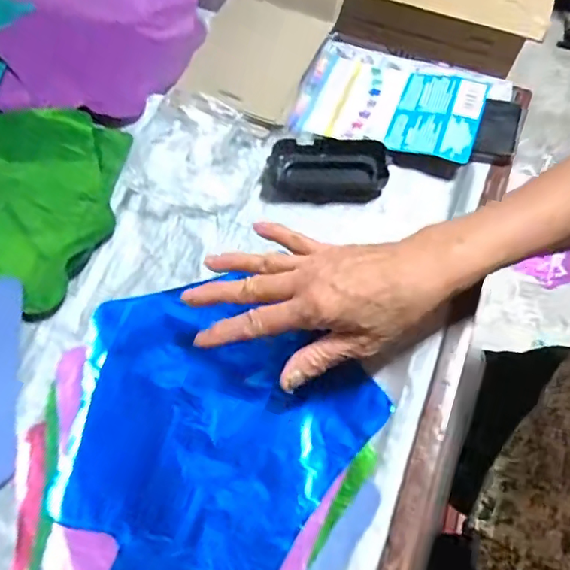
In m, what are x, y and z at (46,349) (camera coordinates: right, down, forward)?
(-0.192, 0.052, 0.434)

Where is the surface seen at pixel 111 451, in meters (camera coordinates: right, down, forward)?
(-0.127, 0.122, 0.395)

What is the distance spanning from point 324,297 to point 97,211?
0.25 metres

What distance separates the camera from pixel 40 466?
1.286 ft

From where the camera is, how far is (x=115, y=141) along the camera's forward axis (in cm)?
52.5

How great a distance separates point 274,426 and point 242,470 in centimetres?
3.8

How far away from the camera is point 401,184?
19.99 inches

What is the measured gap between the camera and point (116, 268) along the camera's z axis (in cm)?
46.4

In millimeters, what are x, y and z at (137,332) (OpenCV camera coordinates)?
(-121, 39, 438)

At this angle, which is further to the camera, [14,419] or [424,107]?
[424,107]

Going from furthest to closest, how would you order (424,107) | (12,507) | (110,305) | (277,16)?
(277,16), (424,107), (110,305), (12,507)

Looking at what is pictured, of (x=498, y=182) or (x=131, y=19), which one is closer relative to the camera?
(x=498, y=182)

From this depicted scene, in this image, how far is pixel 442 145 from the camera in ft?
1.58

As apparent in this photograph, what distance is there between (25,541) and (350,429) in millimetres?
235

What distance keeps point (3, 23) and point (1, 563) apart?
0.56 m

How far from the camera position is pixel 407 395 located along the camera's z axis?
0.39 m

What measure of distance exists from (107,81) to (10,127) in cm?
10.8

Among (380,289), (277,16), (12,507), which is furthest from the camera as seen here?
(277,16)

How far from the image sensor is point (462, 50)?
1.14 m

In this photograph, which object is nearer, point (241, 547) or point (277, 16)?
point (241, 547)

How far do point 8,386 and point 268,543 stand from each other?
0.24 meters

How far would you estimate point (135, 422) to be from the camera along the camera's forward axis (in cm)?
40.5

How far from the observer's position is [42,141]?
51.8cm
